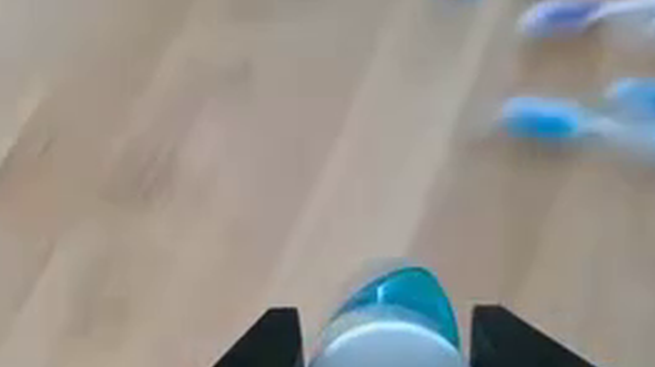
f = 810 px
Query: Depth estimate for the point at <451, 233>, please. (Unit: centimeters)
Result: 32.1 centimeters.
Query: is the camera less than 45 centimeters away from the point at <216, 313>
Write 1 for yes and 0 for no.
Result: 1
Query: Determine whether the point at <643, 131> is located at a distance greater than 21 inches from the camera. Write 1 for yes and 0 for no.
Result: 0
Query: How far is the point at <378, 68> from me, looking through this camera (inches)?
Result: 14.2 inches.
